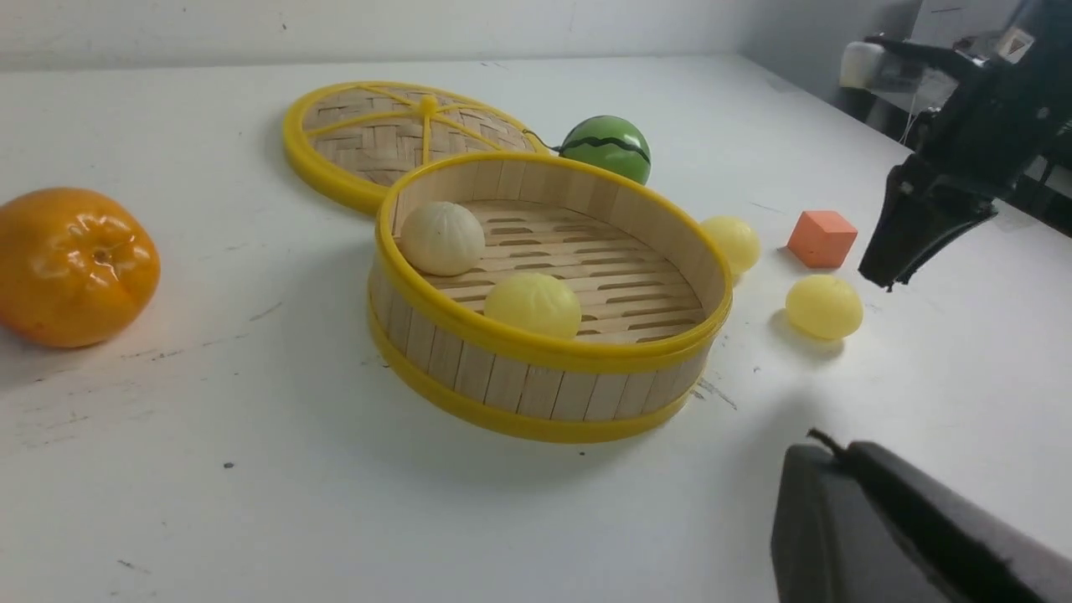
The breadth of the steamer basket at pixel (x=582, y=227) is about 19.0cm.
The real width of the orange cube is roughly 4.7cm.
